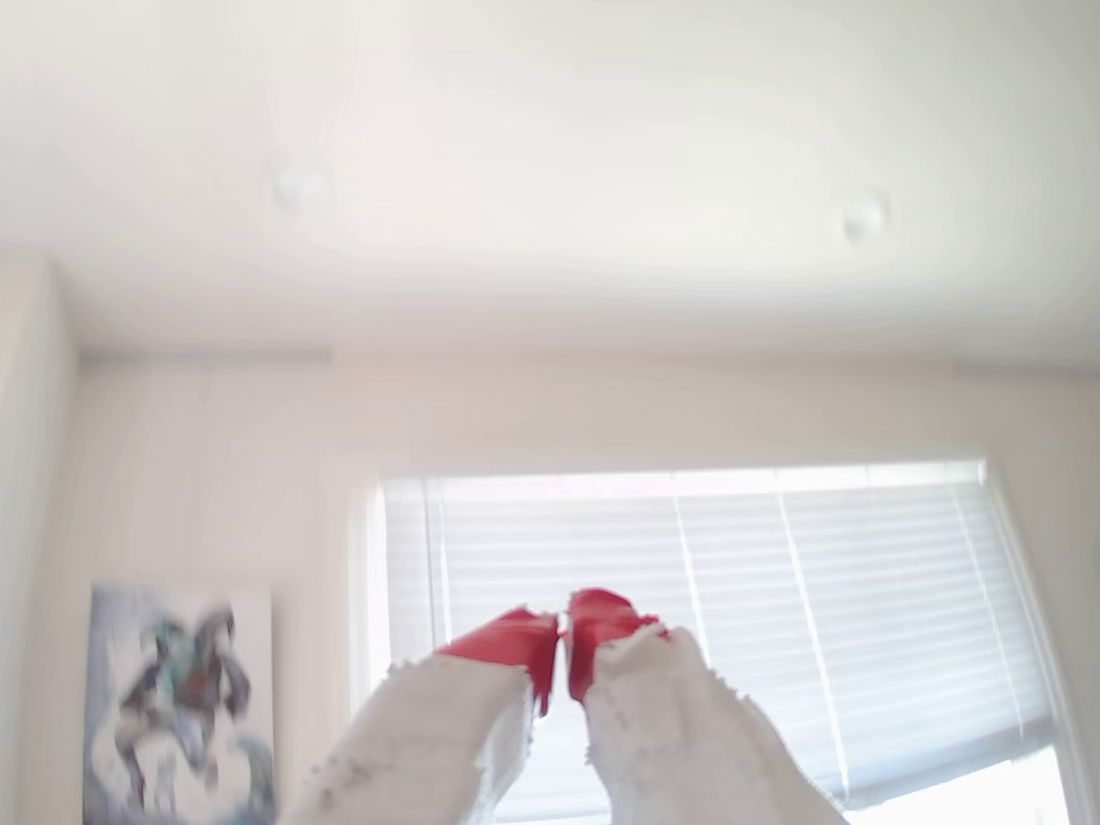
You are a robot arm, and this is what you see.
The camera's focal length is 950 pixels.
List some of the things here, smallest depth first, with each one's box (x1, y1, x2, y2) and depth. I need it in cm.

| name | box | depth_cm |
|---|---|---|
| recessed ceiling light | [843, 194, 891, 244] | 184.9 |
| white window blind | [383, 462, 1053, 823] | 191.6 |

